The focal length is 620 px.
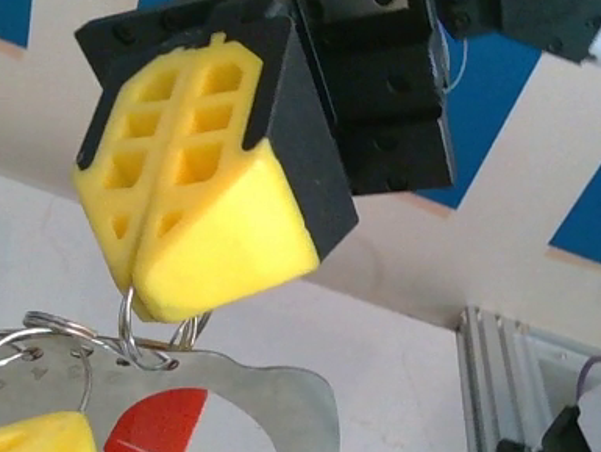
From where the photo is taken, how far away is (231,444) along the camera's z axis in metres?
0.532

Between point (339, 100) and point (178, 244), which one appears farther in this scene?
point (339, 100)

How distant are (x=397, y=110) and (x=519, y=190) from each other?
23.14 inches

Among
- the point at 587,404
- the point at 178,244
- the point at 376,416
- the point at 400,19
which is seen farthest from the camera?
the point at 376,416

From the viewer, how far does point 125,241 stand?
0.410 ft

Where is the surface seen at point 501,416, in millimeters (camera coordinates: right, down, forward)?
(220, 208, 659)

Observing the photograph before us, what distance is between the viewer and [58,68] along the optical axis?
71.4cm

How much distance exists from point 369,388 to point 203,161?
0.540 meters

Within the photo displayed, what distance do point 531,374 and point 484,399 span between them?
98 millimetres

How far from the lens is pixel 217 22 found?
0.151 metres

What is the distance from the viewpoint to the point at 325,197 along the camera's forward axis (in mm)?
148

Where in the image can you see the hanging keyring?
[128, 329]

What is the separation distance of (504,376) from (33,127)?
63.8 centimetres

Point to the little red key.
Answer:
(155,434)

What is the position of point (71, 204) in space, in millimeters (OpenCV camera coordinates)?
(-261, -25, 718)

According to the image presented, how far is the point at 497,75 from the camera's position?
0.642 m

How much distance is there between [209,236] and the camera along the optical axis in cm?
12.2

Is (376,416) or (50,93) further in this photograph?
(50,93)

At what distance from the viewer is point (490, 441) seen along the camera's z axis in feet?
2.043
